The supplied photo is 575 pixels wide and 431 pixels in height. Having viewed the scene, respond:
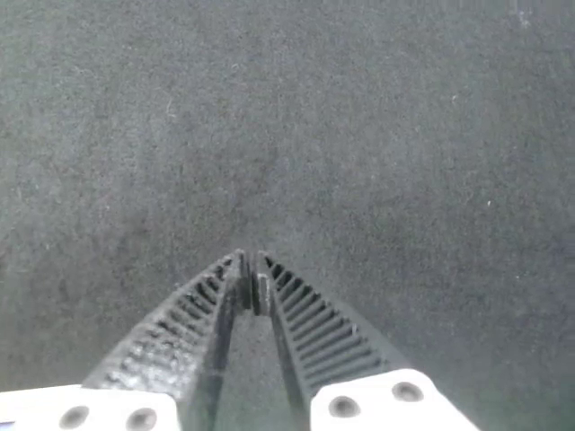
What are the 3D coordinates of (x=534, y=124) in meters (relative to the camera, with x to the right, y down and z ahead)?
(0.110, -0.037, 0.179)

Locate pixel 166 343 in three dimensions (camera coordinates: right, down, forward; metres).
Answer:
(-0.025, 0.030, 0.090)

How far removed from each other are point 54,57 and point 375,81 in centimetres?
15.5

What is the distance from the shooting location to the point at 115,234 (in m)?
0.180

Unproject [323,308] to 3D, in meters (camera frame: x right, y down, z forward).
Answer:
(0.011, 0.025, 0.104)

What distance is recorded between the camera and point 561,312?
0.164 meters

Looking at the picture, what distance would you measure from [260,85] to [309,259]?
0.084m

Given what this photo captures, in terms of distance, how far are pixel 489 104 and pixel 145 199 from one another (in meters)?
0.158

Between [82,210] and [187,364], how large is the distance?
124 mm

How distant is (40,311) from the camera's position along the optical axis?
178 millimetres

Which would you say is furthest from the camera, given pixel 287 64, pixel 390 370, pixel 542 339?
pixel 287 64

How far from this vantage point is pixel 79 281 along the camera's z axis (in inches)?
7.02

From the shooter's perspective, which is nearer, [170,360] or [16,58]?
[170,360]

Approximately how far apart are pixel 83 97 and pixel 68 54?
0.081ft

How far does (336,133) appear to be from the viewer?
184 mm

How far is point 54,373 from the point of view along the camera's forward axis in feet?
0.567

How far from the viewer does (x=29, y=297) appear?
17.9cm

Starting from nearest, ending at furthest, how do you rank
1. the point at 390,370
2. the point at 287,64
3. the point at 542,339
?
the point at 390,370
the point at 542,339
the point at 287,64

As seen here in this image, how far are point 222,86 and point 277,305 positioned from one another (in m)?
0.121

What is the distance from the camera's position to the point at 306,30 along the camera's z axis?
19.5 centimetres

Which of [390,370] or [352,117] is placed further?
[352,117]

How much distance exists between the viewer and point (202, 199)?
7.13 inches

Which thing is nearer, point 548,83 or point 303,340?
point 303,340
